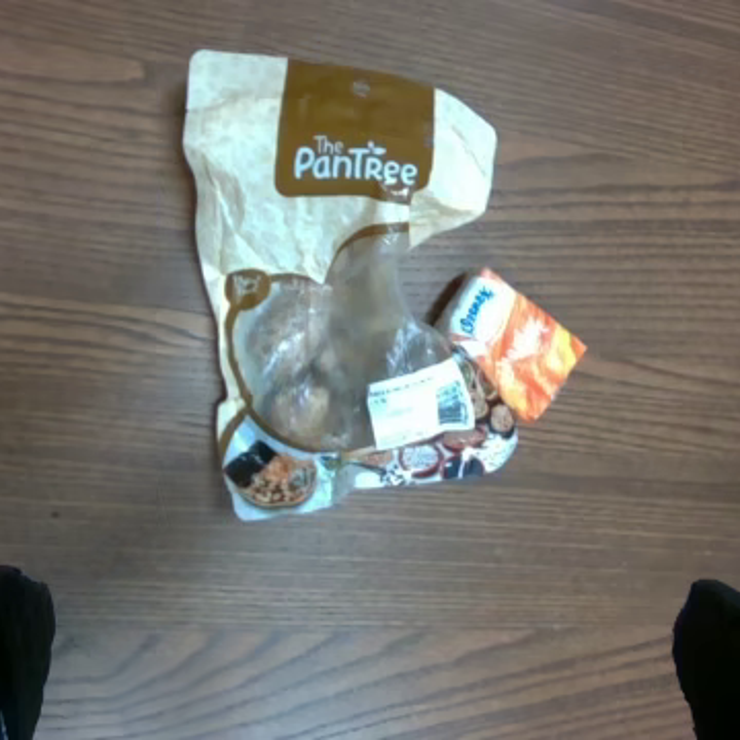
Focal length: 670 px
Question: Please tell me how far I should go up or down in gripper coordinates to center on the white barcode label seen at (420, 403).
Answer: down by 7.7 cm

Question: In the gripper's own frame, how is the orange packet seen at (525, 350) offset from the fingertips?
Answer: right by 8.9 cm, down by 7.2 cm, forward by 24.9 cm

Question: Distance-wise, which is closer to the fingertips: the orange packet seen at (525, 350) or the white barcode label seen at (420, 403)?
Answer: white barcode label

